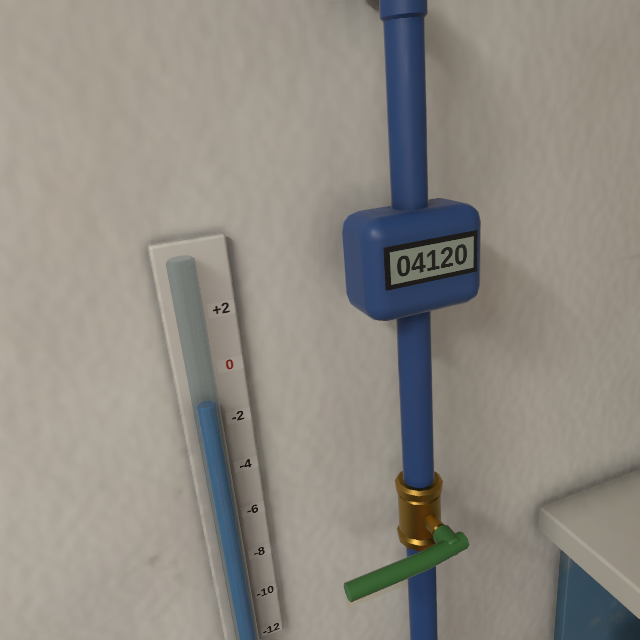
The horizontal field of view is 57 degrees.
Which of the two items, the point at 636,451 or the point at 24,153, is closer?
the point at 24,153

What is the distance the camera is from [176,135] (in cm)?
43.2

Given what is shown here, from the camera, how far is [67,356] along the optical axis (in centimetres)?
45.2

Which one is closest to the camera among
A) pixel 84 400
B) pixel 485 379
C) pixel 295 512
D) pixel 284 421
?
pixel 84 400

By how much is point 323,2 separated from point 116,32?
15.4 centimetres

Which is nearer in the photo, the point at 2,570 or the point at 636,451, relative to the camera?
the point at 2,570

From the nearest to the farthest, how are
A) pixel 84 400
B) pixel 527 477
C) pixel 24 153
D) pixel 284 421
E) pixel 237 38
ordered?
pixel 24 153 → pixel 237 38 → pixel 84 400 → pixel 284 421 → pixel 527 477

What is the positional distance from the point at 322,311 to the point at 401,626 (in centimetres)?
41.4

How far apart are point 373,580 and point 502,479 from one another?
0.897 ft

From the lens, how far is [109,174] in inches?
16.67

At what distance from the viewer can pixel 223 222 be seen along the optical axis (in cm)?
46.5

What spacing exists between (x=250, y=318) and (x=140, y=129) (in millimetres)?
171

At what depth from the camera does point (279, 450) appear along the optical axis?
1.802 feet

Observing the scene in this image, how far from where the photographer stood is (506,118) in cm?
53.0

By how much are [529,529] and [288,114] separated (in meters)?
0.568

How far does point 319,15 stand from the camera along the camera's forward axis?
1.455 feet

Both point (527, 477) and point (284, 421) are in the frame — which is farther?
point (527, 477)

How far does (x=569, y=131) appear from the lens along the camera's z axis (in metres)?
0.560

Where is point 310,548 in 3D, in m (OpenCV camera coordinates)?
(-0.010, 0.235, 0.599)

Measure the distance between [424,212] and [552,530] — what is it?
0.465 meters

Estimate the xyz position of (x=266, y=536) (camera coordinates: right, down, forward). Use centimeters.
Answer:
(-5.1, 20.8, 56.2)

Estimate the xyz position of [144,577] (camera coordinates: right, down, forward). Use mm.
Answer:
(-161, 237, 537)

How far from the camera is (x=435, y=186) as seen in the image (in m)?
0.525
